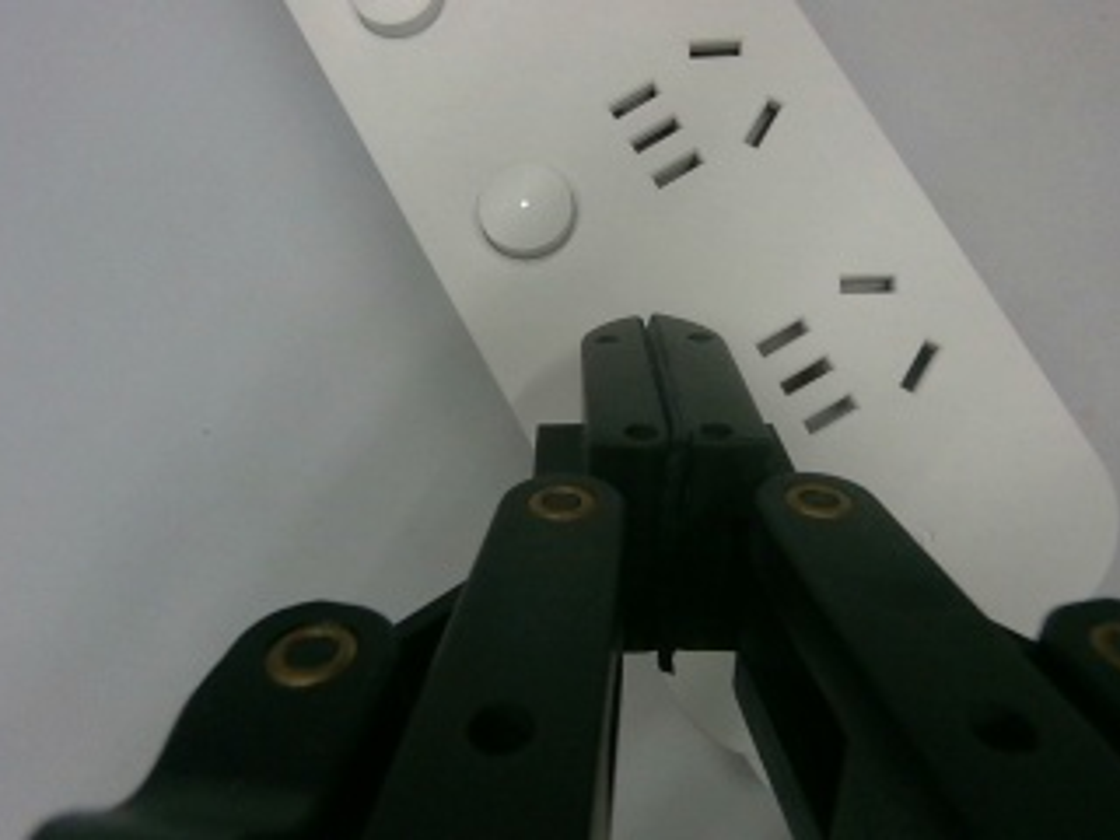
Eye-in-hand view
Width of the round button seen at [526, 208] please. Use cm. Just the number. 1.4
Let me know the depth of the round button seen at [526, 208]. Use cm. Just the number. 11.3
